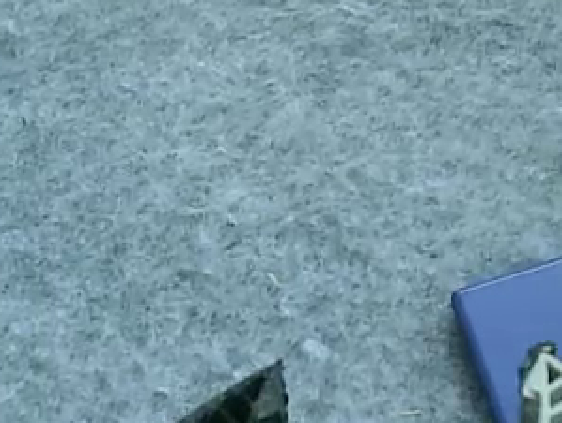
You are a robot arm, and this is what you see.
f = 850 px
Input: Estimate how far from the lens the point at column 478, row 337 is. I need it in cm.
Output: 17.0 cm.
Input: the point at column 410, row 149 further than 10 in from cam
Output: No.
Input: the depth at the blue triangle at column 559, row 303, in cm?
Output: 17.0 cm.
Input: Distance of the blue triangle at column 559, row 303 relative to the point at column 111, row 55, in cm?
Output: 12.5 cm.
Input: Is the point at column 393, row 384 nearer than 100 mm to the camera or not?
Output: No.
